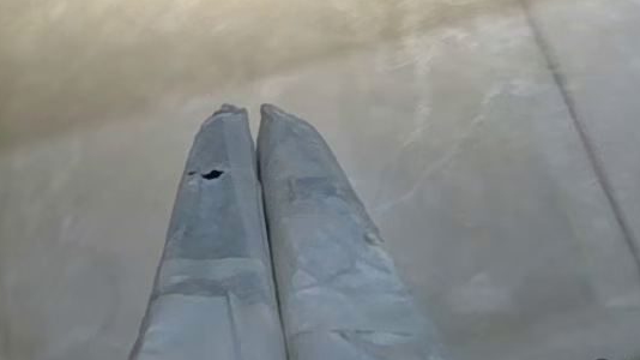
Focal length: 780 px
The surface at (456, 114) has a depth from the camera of 0.737m.
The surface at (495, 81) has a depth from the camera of 0.752m.
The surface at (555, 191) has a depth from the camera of 0.733m.
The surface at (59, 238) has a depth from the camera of 0.650m.
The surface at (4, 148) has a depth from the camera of 0.661m.
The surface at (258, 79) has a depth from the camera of 0.716m.
